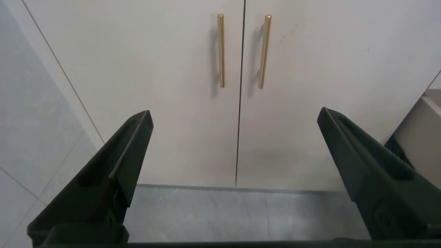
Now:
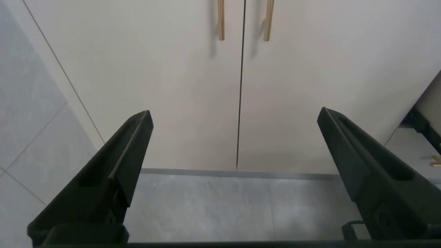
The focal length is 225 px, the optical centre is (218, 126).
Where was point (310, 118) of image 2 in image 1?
[303, 141]
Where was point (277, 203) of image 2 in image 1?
[273, 216]
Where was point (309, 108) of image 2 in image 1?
[301, 133]
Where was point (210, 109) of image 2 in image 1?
[212, 133]
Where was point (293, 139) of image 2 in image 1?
[288, 158]
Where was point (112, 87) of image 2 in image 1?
[123, 113]
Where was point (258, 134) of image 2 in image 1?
[256, 154]
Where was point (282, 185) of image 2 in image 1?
[277, 199]
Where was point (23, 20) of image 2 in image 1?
[47, 59]
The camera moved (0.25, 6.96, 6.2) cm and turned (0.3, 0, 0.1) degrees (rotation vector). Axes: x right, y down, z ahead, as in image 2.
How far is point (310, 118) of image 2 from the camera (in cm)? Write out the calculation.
Match in image 1: (303, 141)
Lens distortion: small
With the camera's turn undone = (303, 141) rotated by (-0.3, 0, -0.1) degrees = (303, 142)
Disparity in y = 142 - 118 = 24 px
Pixels from centre = 142 - 126 = 16 px
Depth = (focal length * move down - pixels from centre * move ahead) / disparity = (225 * 6.96 - 16 * 6.2) / 24 = (1566 - 99.2) / 24 = 1466.8 / 24 = 61.1 cm
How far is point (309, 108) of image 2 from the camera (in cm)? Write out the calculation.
Match in image 1: (301, 133)
Lens distortion: small
With the camera's turn undone = (301, 133) rotated by (-0.3, 0, -0.1) degrees = (301, 134)
Disparity in y = 134 - 108 = 26 px
Pixels from centre = 134 - 126 = 8 px
Depth = (focal length * move down - pixels from centre * move ahead) / disparity = (225 * 6.96 - 8 * 6.2) / 26 = (1566 - 49.6) / 26 = 1516.4 / 26 = 58.3 cm
